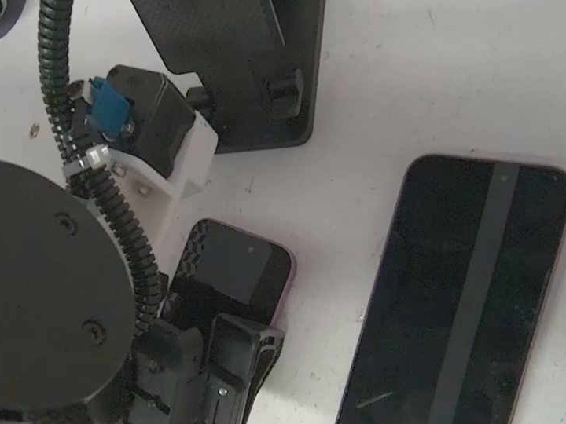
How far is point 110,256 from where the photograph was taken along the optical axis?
125 millimetres

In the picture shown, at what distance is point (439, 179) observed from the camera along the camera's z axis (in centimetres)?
28.1

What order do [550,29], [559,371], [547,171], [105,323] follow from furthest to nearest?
[550,29]
[547,171]
[559,371]
[105,323]

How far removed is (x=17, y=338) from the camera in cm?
9.3

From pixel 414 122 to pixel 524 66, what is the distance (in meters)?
0.05

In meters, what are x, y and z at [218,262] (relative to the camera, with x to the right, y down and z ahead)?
(-0.038, 0.029, 0.308)

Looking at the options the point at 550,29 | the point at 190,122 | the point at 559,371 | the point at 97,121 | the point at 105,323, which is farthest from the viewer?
the point at 550,29

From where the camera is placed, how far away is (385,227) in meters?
0.29

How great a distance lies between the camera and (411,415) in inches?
9.96

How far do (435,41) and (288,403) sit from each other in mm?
193

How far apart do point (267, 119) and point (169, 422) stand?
0.17 m

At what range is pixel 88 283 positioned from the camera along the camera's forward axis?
115 mm

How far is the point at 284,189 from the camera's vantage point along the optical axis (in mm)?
313

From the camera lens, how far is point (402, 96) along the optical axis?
0.30 m

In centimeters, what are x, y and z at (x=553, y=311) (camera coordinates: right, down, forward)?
(11.4, 4.2, 25.4)

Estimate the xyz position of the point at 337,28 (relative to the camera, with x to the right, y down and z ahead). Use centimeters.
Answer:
(2.8, -9.5, 33.1)

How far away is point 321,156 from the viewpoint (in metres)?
0.31

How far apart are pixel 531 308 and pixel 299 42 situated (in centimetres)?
18.0

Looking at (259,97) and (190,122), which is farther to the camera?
(259,97)

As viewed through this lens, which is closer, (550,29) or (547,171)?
(547,171)

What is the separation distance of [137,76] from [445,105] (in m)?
0.16

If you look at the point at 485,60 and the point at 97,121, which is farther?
the point at 485,60

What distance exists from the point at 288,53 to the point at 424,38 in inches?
2.78
